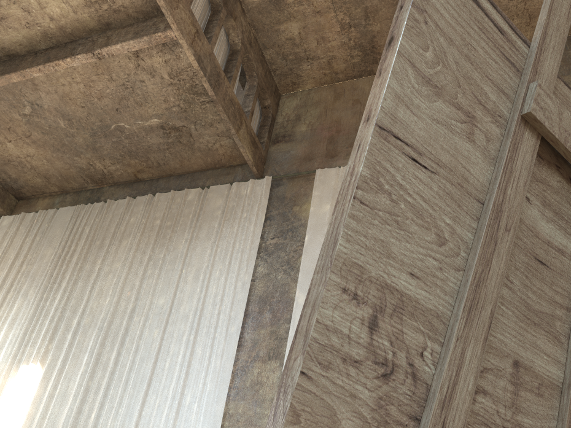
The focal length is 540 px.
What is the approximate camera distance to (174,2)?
935cm

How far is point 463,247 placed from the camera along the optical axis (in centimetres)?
54

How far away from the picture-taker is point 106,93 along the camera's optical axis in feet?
37.5

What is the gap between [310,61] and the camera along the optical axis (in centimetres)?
1279

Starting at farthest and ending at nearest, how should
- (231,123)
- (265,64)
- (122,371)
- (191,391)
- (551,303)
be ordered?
(265,64) → (231,123) → (122,371) → (191,391) → (551,303)

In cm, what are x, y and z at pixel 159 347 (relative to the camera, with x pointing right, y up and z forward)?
(-231, -244, 967)

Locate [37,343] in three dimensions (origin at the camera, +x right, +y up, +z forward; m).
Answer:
(-5.12, -2.66, 10.91)

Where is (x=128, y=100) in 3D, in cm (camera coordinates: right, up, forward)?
(-320, 228, 1150)

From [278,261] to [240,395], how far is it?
271 centimetres

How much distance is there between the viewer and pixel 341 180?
35.5 ft

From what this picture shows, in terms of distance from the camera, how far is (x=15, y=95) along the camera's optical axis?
11.9 m

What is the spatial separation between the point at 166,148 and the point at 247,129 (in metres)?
2.13

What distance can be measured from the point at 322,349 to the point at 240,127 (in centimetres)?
1098

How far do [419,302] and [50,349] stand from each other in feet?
38.1

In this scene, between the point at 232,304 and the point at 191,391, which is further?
the point at 232,304

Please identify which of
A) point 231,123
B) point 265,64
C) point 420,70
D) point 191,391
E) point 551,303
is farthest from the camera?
point 265,64

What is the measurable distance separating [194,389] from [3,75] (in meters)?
6.99

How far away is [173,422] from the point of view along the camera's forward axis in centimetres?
854

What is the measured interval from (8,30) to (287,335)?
25.1 ft

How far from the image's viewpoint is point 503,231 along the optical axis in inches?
22.1

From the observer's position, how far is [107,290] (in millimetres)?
11151

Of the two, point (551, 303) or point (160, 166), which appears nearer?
point (551, 303)

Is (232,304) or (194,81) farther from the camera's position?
(194,81)
